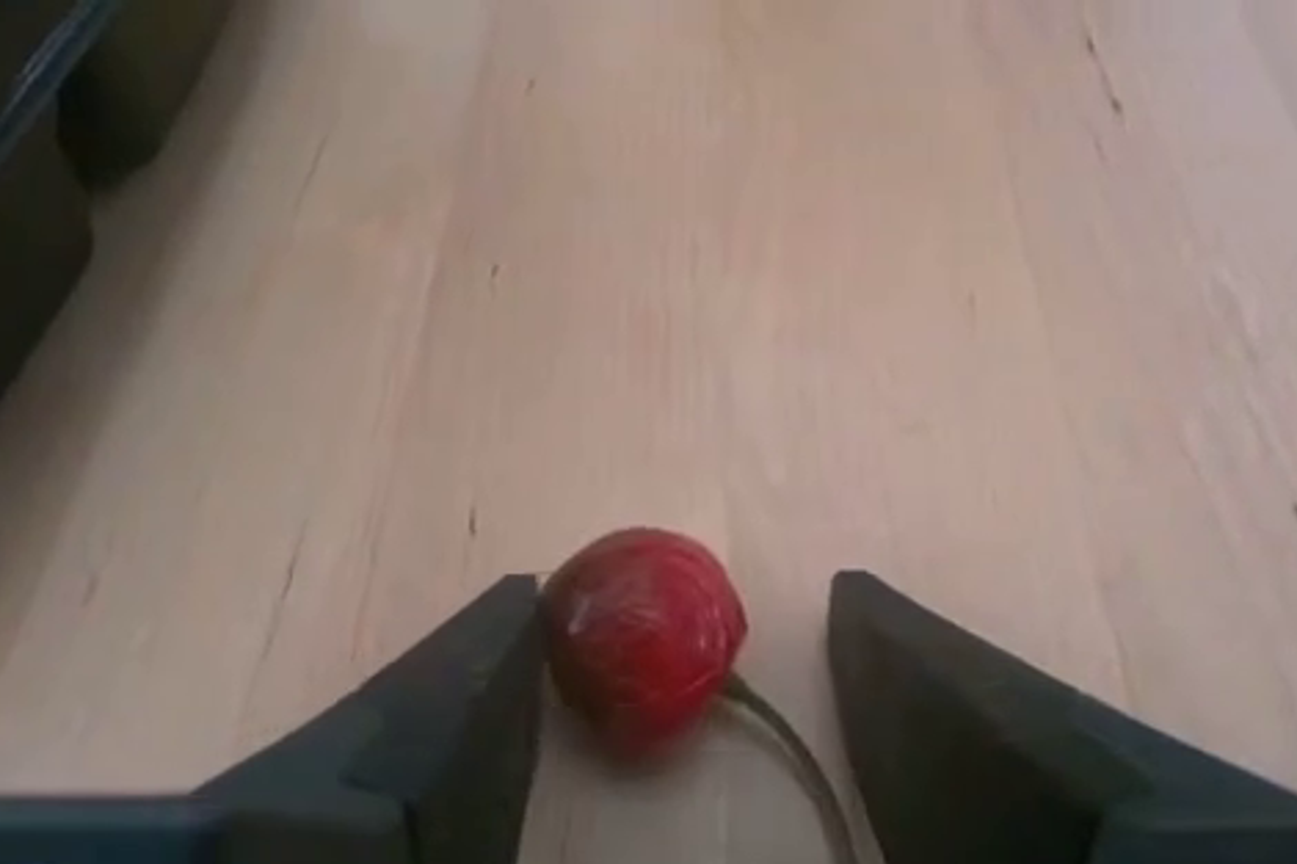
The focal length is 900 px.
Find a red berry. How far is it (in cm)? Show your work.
Pixel: (641, 605)
Endpoints: (567, 703), (716, 563)
Span in pixels = √((716 − 567)² + (703 − 563)²) = 204 px
Physical span ≈ 2.0 cm
Distance = focal length × physical span / span in pixels = 900 × 2.0 / 204 = 8.8 cm
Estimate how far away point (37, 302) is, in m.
0.12
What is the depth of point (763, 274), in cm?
11.6
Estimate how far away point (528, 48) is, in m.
0.14
